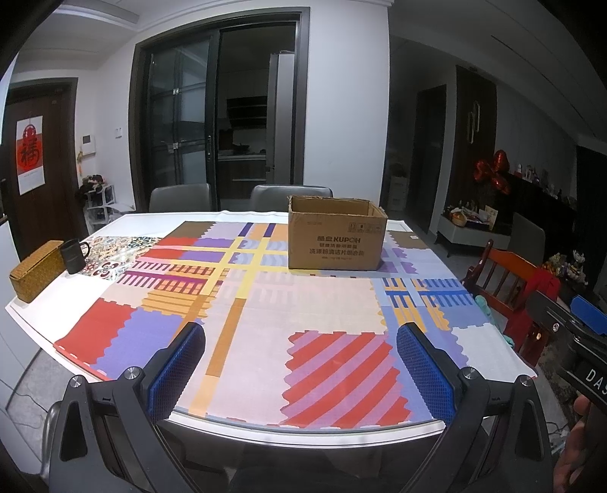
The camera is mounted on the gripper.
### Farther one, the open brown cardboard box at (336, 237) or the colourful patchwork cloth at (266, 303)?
the open brown cardboard box

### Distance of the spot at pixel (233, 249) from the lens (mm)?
671 millimeters

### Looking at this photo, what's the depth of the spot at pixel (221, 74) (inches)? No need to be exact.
110 inches

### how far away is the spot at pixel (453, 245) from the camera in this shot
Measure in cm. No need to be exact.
227 centimeters

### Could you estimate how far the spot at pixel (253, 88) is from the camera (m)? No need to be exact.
2.93 meters

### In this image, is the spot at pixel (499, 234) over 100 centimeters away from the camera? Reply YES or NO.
YES

